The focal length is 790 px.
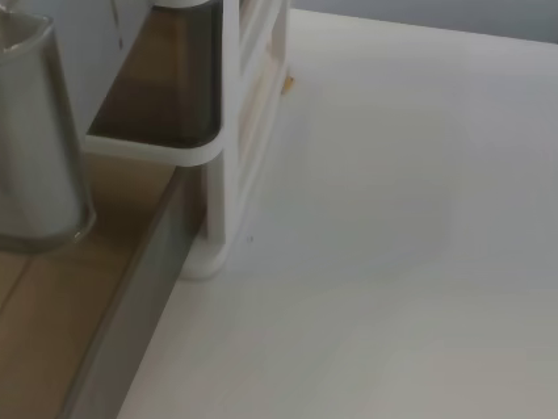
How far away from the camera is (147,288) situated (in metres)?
0.40

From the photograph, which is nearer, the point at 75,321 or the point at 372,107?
the point at 75,321

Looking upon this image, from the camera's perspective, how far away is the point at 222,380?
43.0cm

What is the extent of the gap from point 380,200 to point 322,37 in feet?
0.61

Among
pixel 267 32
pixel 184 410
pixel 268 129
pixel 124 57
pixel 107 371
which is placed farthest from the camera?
pixel 268 129

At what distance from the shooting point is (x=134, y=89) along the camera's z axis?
0.38m

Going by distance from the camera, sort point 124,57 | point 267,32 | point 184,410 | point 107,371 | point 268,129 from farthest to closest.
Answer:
point 268,129
point 267,32
point 184,410
point 107,371
point 124,57

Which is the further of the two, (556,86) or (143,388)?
(556,86)

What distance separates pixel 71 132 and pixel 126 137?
0.517ft

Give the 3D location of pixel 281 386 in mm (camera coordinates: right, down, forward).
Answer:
(1, 97, 430)

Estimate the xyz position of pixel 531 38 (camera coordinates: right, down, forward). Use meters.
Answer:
(0.262, -0.177, 0.836)

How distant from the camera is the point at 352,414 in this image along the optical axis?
1.381 feet

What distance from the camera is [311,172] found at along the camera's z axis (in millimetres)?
548

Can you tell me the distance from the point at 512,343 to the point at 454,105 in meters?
0.22

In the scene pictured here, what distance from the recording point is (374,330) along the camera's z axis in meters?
0.46

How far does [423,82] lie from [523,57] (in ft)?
0.31

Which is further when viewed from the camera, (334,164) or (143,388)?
(334,164)

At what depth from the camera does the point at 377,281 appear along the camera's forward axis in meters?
0.48

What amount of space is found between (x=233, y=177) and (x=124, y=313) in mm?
122

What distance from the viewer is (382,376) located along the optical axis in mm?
438

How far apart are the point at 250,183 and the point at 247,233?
0.112 feet

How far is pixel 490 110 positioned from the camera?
0.60m

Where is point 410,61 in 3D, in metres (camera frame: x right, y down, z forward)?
(0.106, -0.119, 0.644)
